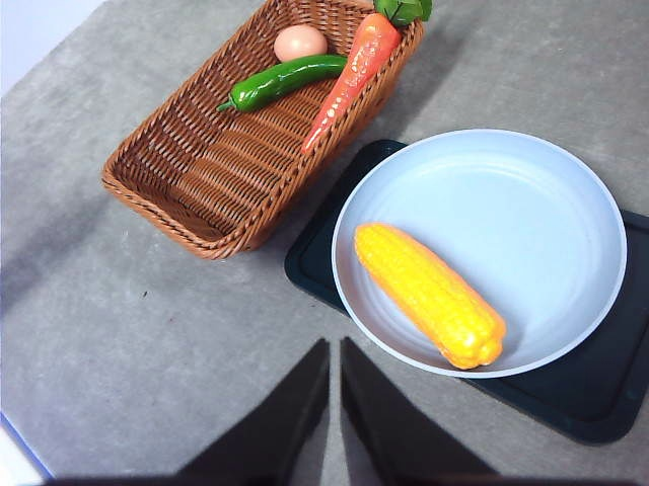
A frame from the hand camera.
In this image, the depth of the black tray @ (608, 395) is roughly 27.8cm.
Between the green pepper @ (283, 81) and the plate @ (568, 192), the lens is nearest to the plate.
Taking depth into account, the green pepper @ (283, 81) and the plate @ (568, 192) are 29.1cm apart.
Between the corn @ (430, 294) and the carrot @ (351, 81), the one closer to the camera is the corn.
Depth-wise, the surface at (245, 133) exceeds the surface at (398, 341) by 16.7cm.
